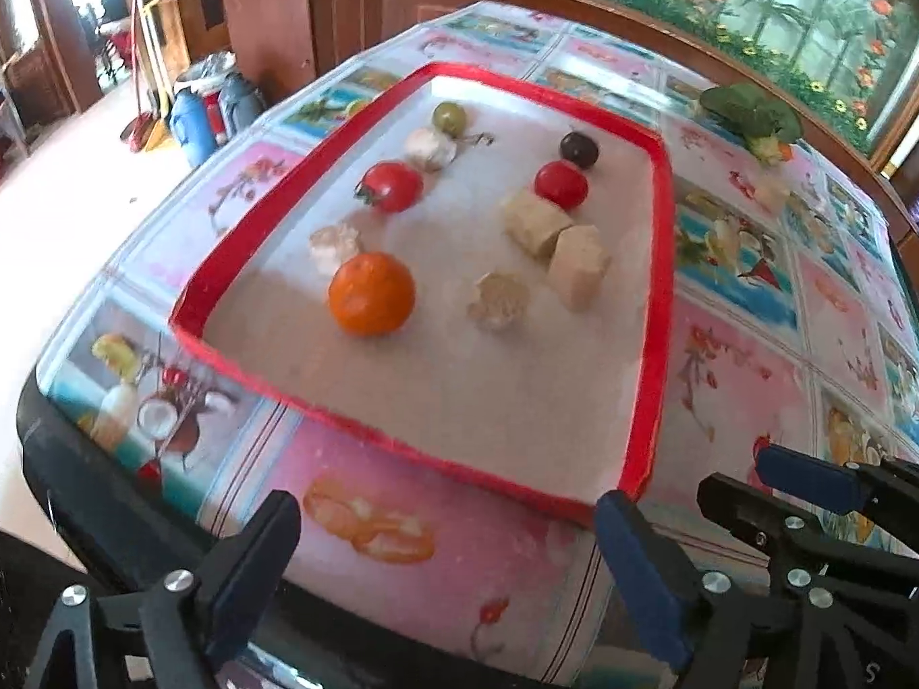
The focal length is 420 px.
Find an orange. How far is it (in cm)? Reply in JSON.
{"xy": [370, 292], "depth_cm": 15.7}
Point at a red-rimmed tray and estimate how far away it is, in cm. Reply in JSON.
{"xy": [546, 414], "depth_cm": 17.3}
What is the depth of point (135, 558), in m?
0.12
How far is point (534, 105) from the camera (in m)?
0.28
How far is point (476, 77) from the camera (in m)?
0.27
